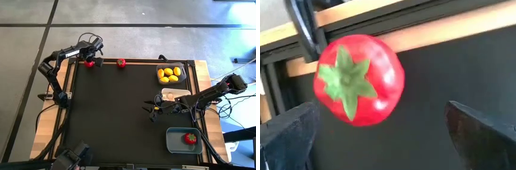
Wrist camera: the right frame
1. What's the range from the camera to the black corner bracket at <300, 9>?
16 cm
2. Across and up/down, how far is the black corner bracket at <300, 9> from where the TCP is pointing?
6 cm to the left / 5 cm up
